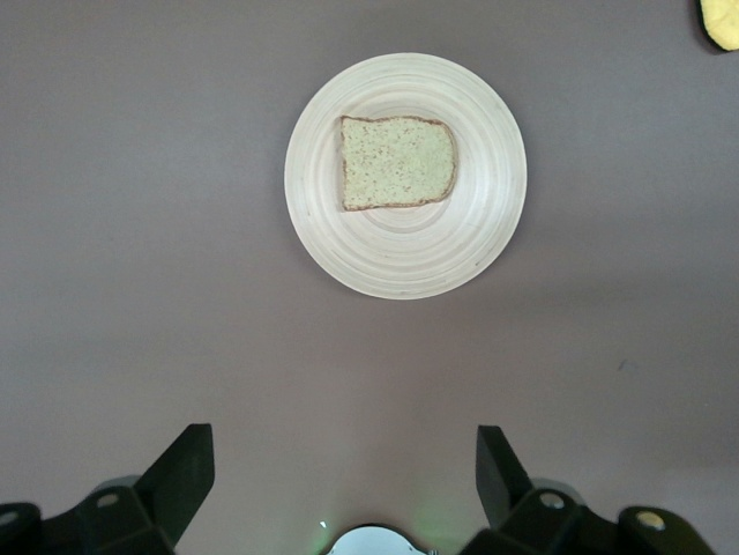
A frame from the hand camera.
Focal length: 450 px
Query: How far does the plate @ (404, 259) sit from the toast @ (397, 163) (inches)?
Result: 4.9 inches
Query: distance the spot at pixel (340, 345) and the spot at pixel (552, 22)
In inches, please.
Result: 19.8 inches
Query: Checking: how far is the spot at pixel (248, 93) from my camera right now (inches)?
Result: 23.0 inches
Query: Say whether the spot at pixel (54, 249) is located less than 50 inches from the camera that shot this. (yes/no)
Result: yes
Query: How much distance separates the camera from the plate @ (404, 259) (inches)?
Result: 23.5 inches
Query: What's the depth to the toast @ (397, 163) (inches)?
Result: 22.1 inches
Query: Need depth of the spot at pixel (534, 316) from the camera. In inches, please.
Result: 24.7 inches
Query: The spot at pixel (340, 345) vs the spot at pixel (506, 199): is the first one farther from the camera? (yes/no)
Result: yes
